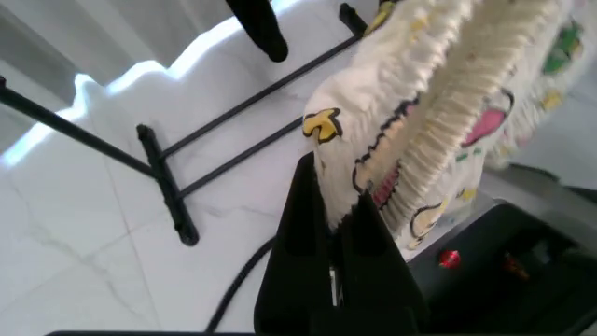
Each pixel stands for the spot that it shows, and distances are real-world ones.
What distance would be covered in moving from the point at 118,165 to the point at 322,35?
0.720 metres

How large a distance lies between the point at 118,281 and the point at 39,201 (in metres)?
0.373

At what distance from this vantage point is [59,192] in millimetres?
867

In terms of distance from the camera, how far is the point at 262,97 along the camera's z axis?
0.874 m

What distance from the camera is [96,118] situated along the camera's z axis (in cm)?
93.8

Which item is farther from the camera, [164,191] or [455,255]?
[164,191]

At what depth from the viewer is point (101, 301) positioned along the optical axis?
74.0 centimetres

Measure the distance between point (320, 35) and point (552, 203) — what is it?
0.733 m

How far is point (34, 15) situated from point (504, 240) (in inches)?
44.37

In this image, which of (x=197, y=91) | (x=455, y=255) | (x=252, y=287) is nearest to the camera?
(x=455, y=255)

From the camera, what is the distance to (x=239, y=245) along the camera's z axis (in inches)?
29.08

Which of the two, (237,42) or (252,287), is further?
(237,42)

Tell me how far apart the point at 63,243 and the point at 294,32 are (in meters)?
0.896

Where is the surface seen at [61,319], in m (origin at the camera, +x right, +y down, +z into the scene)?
(-0.582, 0.375, 0.740)

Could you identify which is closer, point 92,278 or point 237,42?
point 92,278

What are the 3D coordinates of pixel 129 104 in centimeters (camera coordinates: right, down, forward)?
(-52.1, -20.3, 93.7)

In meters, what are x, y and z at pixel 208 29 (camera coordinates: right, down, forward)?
(-0.284, -0.456, 0.978)

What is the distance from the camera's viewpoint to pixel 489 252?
1.444 feet

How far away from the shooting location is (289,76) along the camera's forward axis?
884mm

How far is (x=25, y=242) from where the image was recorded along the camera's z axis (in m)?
0.829

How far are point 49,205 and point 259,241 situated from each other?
25.02 inches

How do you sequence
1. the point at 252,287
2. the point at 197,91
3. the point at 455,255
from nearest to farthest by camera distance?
the point at 455,255
the point at 252,287
the point at 197,91

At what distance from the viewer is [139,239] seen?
782 millimetres
